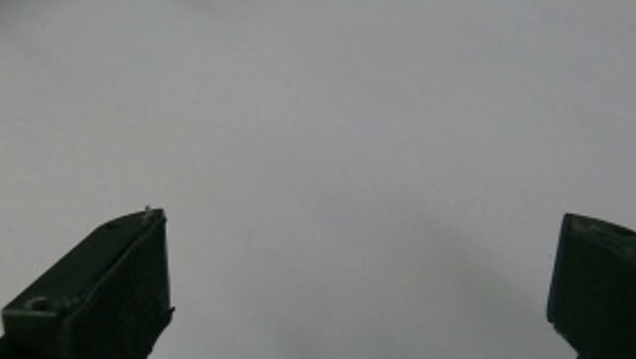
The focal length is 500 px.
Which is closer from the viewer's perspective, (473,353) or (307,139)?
(473,353)

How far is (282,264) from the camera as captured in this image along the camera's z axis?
0.636ft

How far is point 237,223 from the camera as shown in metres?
0.208

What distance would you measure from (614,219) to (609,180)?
0.79 inches

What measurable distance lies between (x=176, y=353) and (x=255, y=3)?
8.75 inches

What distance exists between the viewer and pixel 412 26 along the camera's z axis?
0.937 feet

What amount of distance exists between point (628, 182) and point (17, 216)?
26.5cm

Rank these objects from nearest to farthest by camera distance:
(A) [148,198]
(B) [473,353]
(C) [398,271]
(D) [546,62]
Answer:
(B) [473,353], (C) [398,271], (A) [148,198], (D) [546,62]

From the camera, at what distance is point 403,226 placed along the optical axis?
0.201 metres

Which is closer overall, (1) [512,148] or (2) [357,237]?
(2) [357,237]

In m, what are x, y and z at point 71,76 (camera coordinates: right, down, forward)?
(-0.141, -0.059, 0.281)

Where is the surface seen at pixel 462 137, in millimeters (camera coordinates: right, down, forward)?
(66, -19, 228)

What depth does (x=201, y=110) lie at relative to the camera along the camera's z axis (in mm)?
254

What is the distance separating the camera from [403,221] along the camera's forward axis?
20.2 centimetres

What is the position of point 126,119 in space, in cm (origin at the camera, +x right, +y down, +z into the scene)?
(-9.9, -3.1, 25.4)

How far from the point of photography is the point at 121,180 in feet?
0.747

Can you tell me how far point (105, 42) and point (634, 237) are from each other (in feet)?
0.980

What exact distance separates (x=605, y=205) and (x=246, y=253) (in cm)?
14.6

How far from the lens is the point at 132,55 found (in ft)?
0.948

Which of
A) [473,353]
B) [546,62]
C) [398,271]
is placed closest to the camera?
[473,353]

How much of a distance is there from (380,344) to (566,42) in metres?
0.195

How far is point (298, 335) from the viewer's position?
0.175 m

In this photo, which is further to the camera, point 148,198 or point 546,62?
point 546,62
